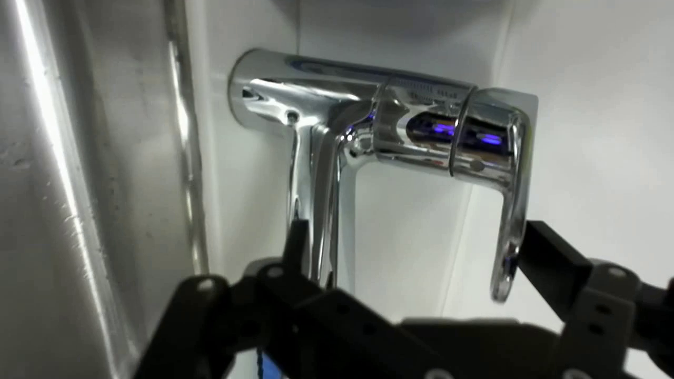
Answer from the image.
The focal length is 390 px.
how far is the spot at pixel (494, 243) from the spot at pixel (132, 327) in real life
Somewhere around 0.334 m.
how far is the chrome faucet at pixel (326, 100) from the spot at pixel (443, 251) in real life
Somewhere around 0.161 m.
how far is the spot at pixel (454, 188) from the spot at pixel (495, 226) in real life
Somewhere around 0.044 m.
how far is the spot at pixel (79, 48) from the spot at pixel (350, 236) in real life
Somewhere around 0.221 m.
